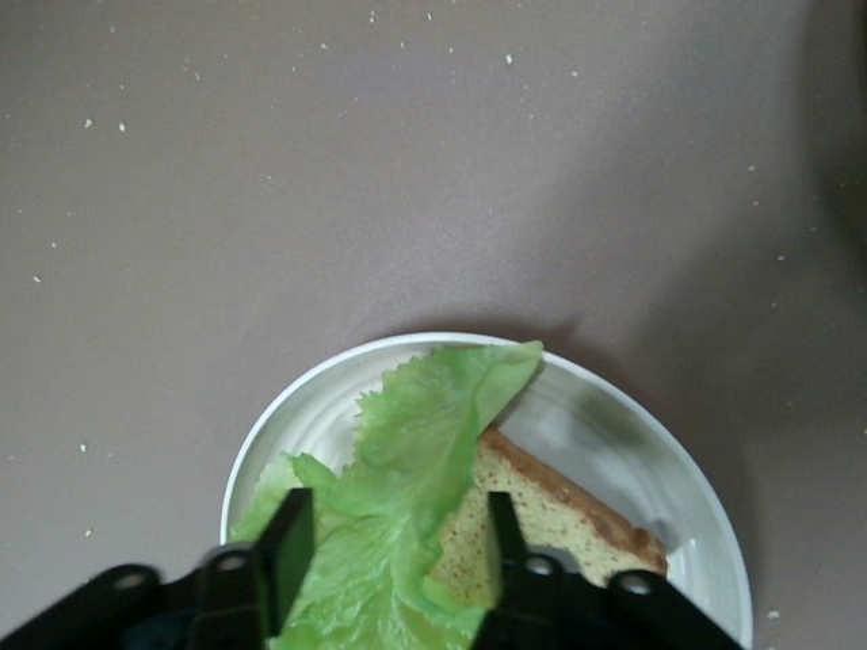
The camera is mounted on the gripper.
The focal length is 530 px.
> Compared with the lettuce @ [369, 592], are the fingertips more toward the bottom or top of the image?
Top.
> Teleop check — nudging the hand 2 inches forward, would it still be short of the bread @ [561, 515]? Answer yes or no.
No.
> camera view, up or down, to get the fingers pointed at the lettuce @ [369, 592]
Down.
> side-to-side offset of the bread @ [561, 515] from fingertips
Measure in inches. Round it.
Right 2 inches.
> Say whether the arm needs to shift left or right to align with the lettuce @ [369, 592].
Left.
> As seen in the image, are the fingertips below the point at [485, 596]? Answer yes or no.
No.
